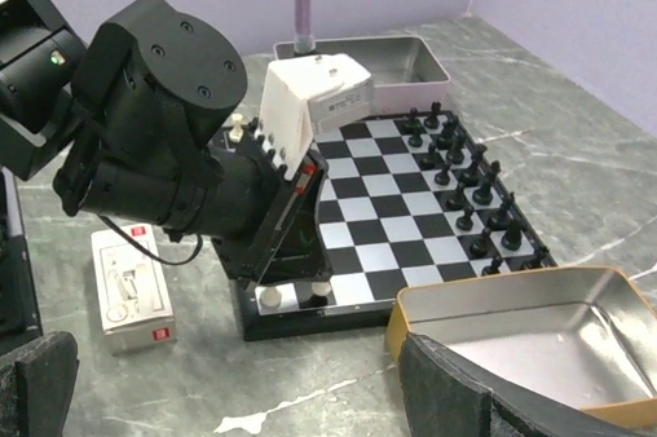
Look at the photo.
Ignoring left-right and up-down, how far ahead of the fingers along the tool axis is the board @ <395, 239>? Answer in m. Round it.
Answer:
about 0.27 metres
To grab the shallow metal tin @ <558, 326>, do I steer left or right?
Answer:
right
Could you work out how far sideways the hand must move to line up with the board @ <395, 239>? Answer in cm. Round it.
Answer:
right 13 centimetres
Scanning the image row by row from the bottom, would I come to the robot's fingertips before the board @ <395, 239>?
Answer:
yes
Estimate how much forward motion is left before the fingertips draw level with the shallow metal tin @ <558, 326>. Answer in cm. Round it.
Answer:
about 19 centimetres
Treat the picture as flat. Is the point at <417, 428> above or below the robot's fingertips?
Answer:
below
